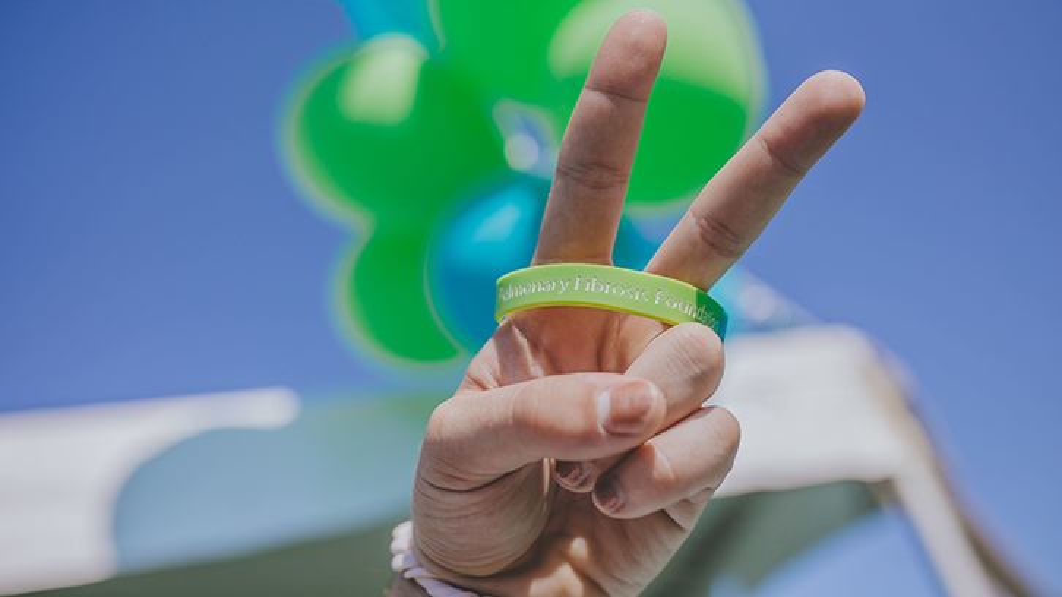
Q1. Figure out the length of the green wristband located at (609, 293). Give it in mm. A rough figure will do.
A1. 68 millimetres.

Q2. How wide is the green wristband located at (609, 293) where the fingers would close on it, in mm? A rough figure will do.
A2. 12 millimetres.

